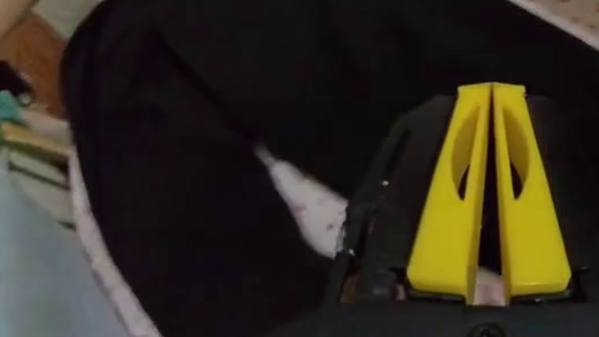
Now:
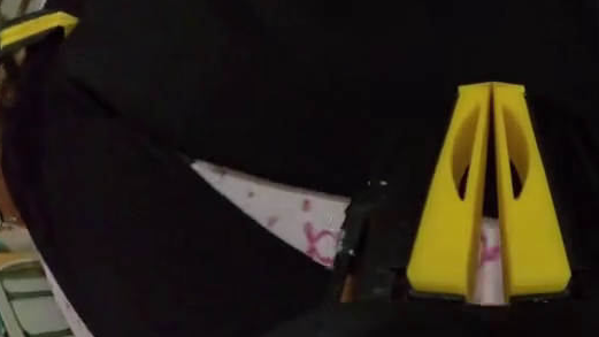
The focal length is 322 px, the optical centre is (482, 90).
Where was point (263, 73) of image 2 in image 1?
[354, 119]
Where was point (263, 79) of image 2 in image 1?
[353, 124]
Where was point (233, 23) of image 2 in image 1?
[337, 69]
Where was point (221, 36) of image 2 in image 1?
[324, 75]
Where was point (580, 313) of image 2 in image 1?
on the gripper
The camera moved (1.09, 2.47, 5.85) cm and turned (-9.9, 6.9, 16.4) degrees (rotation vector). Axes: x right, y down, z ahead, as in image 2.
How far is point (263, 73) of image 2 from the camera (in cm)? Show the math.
In image 1: (354, 119)
Lens distortion: too large to triangulate
Estimated depth ≈ 17.3 cm
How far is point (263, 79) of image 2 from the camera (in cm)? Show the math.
In image 1: (353, 124)
Lens distortion: too large to triangulate
Estimated depth ≈ 17.2 cm
